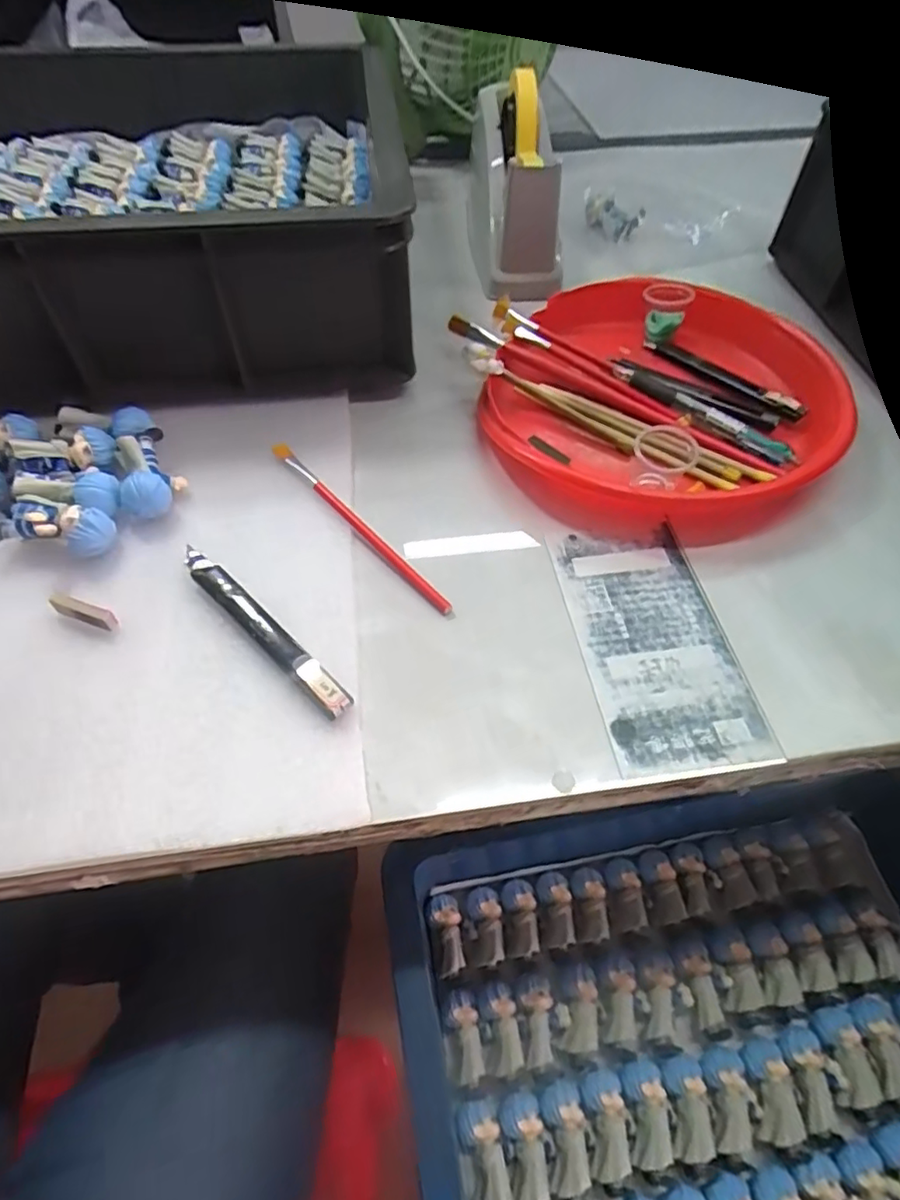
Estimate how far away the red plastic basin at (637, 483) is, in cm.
42.9
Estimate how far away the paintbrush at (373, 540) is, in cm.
36.7
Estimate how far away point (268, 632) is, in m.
0.314
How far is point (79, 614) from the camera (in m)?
0.317
